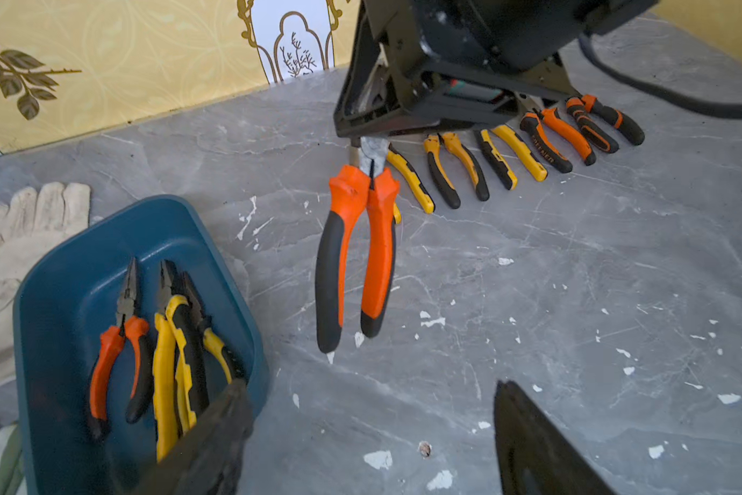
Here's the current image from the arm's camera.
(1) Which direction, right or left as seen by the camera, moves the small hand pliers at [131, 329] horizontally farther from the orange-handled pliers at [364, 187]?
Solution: left
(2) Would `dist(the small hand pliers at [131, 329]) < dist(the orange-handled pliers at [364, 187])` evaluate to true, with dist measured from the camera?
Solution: no
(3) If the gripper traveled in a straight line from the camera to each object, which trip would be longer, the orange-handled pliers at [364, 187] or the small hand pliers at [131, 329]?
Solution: the small hand pliers
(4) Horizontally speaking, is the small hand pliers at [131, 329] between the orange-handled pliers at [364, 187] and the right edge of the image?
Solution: no
